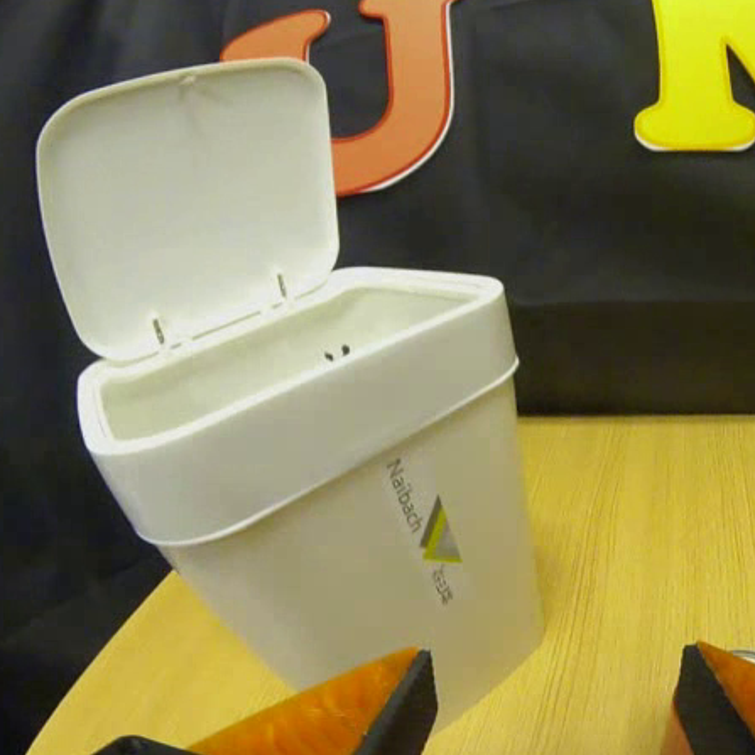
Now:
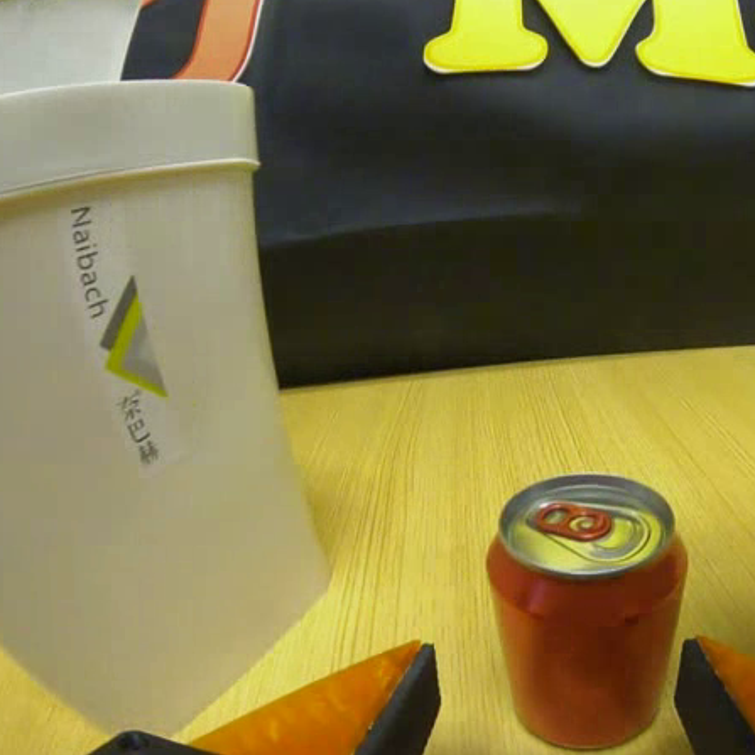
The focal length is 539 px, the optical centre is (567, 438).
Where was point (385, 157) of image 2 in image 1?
[605, 234]
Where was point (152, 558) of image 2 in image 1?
[437, 650]
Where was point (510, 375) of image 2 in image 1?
[707, 430]
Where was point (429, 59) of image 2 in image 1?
[641, 135]
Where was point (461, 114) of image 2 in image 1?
[675, 192]
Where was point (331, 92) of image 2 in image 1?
[544, 161]
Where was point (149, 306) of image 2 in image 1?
[450, 511]
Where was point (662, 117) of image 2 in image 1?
out of view
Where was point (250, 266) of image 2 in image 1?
[513, 437]
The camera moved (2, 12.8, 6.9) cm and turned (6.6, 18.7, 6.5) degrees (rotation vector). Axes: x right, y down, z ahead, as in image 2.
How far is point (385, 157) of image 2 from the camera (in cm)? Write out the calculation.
Match in image 1: (605, 234)
Lens distortion: too large to triangulate
Estimated depth: about 39.5 cm
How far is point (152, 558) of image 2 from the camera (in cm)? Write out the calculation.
Match in image 1: (437, 650)
Lens distortion: too large to triangulate
Estimated depth: about 15.9 cm
